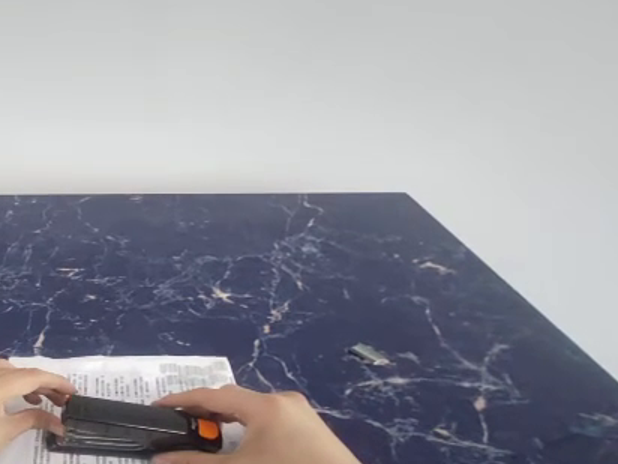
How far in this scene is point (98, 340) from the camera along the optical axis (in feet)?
1.42

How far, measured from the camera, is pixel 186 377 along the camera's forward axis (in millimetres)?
416

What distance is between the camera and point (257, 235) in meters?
0.71

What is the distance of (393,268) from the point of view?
2.279 feet

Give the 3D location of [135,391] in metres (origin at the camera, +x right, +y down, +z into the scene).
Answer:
(-0.121, 0.172, 0.382)

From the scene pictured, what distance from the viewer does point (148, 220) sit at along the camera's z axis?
692 mm

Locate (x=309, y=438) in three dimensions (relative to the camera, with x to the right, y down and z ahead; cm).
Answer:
(1.4, 16.4, 30.6)

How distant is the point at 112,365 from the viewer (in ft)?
1.30

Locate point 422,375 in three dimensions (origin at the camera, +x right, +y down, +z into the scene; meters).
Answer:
(0.105, 0.173, 0.514)

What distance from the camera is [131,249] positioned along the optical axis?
610 millimetres

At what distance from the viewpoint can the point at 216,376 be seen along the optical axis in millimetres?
431

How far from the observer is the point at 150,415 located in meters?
0.30
